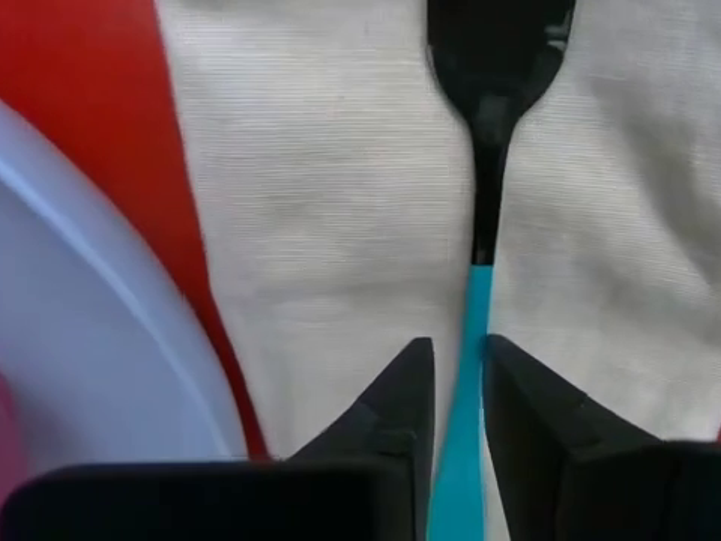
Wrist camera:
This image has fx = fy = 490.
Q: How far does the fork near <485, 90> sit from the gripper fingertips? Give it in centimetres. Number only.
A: 5.6
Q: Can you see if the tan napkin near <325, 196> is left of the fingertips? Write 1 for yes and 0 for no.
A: 1
